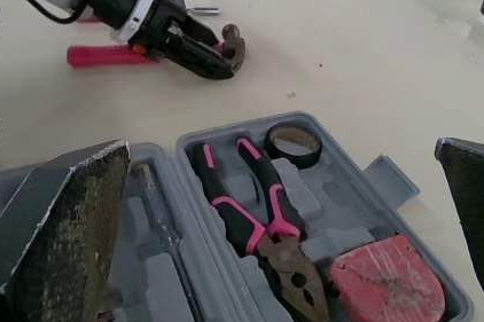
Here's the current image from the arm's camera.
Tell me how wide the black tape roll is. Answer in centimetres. Approx. 4.1 centimeters
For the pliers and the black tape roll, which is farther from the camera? The black tape roll
